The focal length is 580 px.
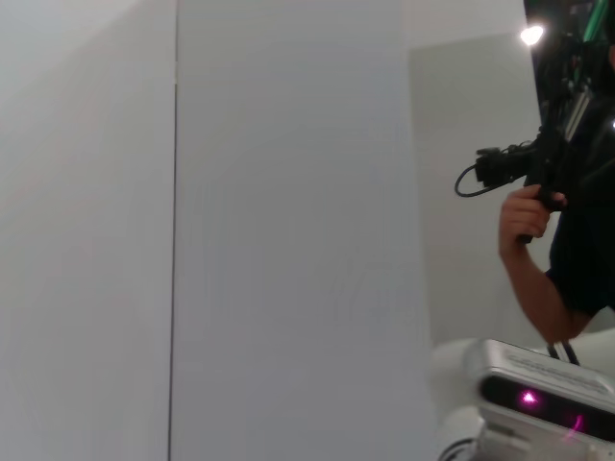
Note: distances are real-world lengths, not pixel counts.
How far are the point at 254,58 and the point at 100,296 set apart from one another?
1.392 ft

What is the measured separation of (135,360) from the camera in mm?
738

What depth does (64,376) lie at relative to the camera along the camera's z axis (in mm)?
617

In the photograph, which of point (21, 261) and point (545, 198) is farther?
point (545, 198)

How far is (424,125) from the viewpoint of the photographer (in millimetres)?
1517

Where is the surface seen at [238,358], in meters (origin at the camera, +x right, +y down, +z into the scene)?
(-0.086, 0.174, 0.811)

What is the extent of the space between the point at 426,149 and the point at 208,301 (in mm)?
868

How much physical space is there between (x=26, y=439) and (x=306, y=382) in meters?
0.35

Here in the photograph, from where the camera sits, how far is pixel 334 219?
2.735ft

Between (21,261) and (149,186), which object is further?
(149,186)

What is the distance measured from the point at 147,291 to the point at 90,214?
0.14 m

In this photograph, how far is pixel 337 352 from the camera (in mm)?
799

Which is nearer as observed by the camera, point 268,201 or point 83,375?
point 83,375

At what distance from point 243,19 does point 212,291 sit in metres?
0.41

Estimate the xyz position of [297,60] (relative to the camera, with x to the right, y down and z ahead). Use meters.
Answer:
(-0.006, -0.256, 0.873)

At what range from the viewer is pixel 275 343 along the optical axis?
0.81 m

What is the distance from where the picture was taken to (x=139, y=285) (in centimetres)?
75.8

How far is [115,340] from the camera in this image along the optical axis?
703mm

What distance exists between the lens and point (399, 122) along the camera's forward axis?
84.6 cm

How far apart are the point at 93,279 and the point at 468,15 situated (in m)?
1.28

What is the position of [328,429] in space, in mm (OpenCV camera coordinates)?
(36, 262, 782)
